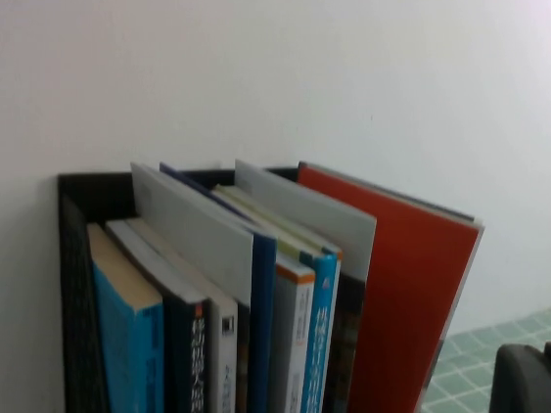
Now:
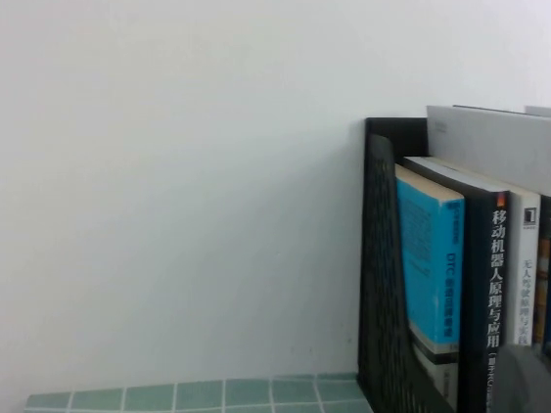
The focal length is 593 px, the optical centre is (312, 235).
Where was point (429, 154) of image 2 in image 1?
[135, 212]
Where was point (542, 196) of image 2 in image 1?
[239, 305]
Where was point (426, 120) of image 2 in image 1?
[130, 177]
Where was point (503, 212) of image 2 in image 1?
[202, 321]
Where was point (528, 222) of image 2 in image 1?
[226, 330]
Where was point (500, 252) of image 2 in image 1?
[200, 359]
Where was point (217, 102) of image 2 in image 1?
out of view
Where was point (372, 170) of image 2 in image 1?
[68, 235]
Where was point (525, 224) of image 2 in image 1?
[223, 332]
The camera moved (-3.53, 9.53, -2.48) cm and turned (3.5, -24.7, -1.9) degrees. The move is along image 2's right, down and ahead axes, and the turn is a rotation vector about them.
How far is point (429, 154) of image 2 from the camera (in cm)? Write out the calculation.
In image 1: (135, 212)
Lens distortion: small
With the camera's turn undone = (135, 212) rotated by (-3.5, 24.7, 1.9) degrees = (396, 247)
Parallax in y = 247 − 154 = 93 px
Pixels from centre = 247 − 235 = 12 px
Depth = (focal length × move down − pixels from centre × move ahead) ÷ parallax = (593 × 9.53 − 12 × (-2.48)) ÷ 93 = (5651.29 − (-29.76)) ÷ 93 = 5681.05 ÷ 93 = 61.1 cm
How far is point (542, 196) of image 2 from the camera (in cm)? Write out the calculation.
In image 1: (239, 305)
Lens distortion: small
With the camera's turn undone = (239, 305) rotated by (-3.5, 24.7, 1.9) degrees = (499, 348)
Parallax in y = 348 − 196 = 152 px
Pixels from centre = 348 − 235 = 113 px
Depth = (focal length × move down − pixels from centre × move ahead) ÷ parallax = (593 × 9.53 − 113 × (-2.48)) ÷ 152 = (5651.29 − (-280.24)) ÷ 152 = 5931.53 ÷ 152 = 39.0 cm
